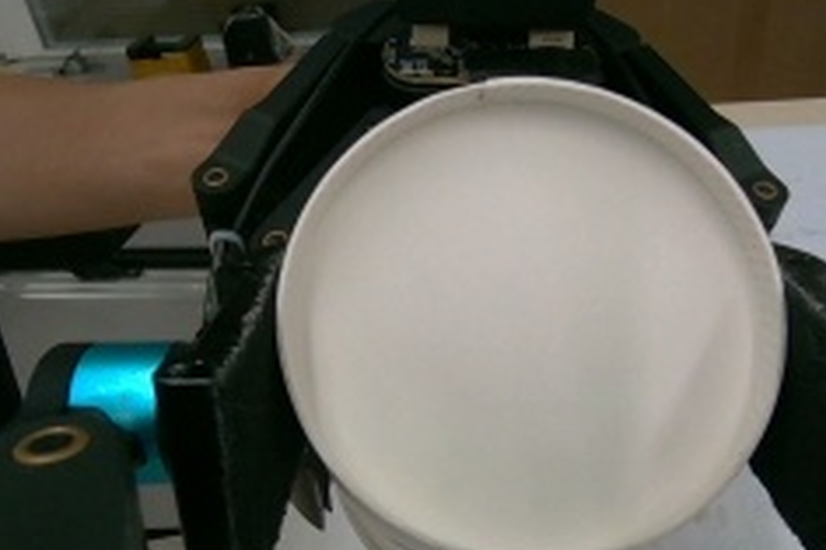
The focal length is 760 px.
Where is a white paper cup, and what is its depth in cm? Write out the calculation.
Pixel: (533, 303)
Endpoints: (310, 430), (754, 215)
Apparent span = √((754 - 310)² + (430 - 215)²) = 493 px
Real span ≈ 6.0 cm
Distance = focal length × real span / apparent span = 760 × 6.0 / 493 = 9.2 cm
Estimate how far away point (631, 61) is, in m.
0.19
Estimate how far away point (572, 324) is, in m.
0.09
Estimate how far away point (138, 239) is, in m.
1.61
